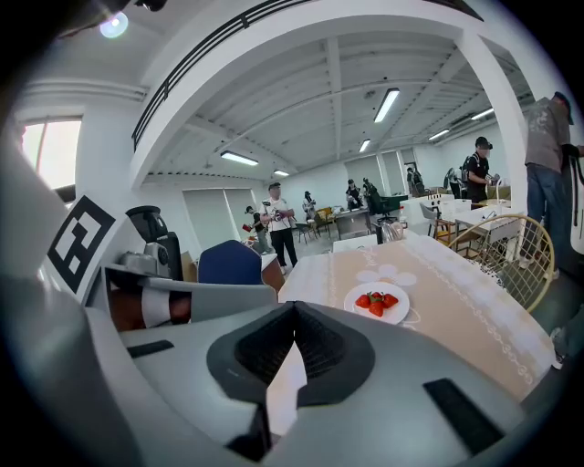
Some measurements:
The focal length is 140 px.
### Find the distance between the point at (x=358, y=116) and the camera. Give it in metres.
2.48

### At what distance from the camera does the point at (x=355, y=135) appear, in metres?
3.50

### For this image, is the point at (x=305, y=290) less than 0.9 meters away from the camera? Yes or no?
Yes.

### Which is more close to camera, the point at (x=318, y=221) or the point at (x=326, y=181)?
point at (x=318, y=221)

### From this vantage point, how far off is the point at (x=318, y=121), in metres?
2.54

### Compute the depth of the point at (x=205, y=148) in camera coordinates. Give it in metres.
2.25

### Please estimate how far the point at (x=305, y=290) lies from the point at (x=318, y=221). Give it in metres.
3.98

